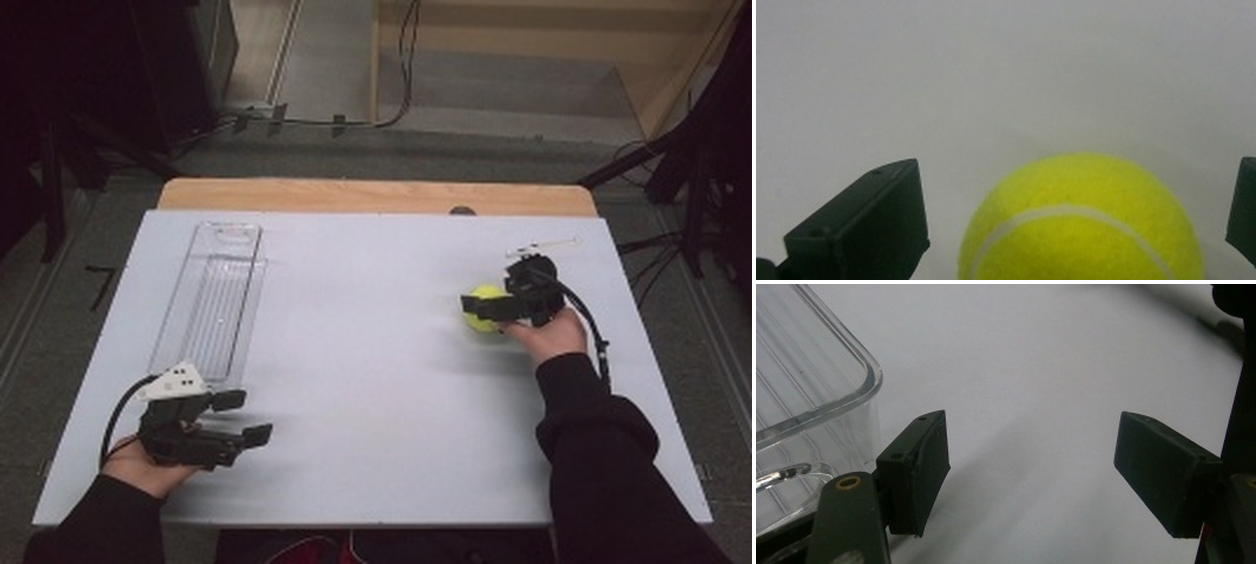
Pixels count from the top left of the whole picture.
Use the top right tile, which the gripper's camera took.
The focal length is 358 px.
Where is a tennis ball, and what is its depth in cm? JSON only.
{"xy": [1082, 266], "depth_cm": 7.2}
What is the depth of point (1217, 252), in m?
0.129
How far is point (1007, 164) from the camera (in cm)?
15.9
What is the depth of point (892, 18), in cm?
21.4
